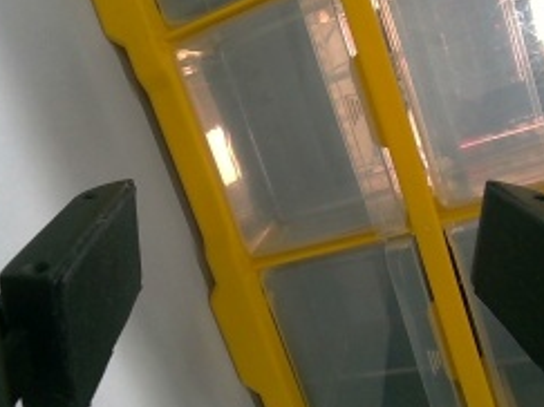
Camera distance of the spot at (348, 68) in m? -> The depth at the spot at (348, 68) is 0.212 m.
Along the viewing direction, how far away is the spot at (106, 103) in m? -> From the viewpoint of this photo, the spot at (106, 103) is 0.216 m away.
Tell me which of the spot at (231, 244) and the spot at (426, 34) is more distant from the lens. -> Of the spot at (231, 244) and the spot at (426, 34), the more remote from the camera is the spot at (231, 244).
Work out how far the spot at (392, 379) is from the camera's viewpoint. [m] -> In this image, the depth of the spot at (392, 379) is roughly 0.252 m.
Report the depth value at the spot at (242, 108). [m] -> The depth of the spot at (242, 108) is 0.233 m.
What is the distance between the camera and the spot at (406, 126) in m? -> The photo places the spot at (406, 126) at a depth of 0.211 m.
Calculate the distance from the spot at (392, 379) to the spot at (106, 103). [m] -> The distance from the spot at (392, 379) to the spot at (106, 103) is 0.194 m.
